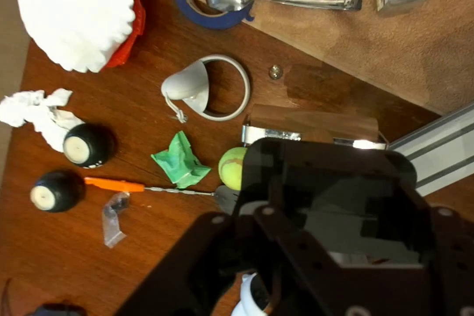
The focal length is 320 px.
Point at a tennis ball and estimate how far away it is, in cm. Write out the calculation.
Pixel: (232, 168)
Edges: (227, 186), (233, 147)
Apparent span = √((233 - 227)² + (186 - 147)²) = 39 px
True span ≈ 5.6 cm
Depth = focal length × true span / apparent span = 320 × 5.6 / 39 = 45.9 cm
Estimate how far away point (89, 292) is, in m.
0.60
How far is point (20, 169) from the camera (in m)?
0.56
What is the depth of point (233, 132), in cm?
49.4
